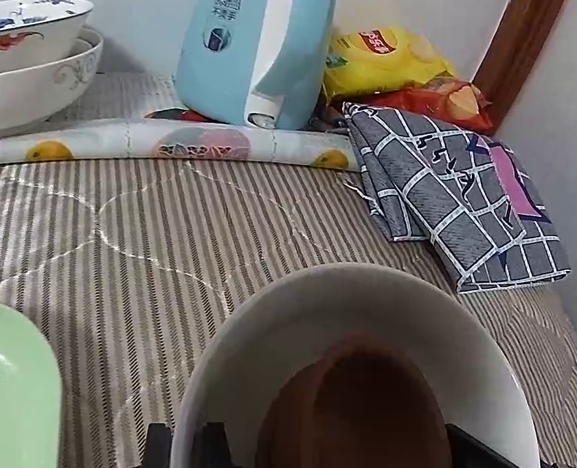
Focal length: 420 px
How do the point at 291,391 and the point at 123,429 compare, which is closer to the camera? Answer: The point at 291,391.
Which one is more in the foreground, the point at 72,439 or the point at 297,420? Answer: The point at 297,420.
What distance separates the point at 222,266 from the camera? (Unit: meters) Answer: 0.278 m.
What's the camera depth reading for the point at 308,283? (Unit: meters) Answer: 0.123 m.
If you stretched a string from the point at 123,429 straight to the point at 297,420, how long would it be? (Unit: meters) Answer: 0.129 m.
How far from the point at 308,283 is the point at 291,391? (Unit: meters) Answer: 0.033 m.
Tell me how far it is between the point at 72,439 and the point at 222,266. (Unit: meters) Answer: 0.148 m.
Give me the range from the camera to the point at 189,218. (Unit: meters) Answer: 0.300 m.
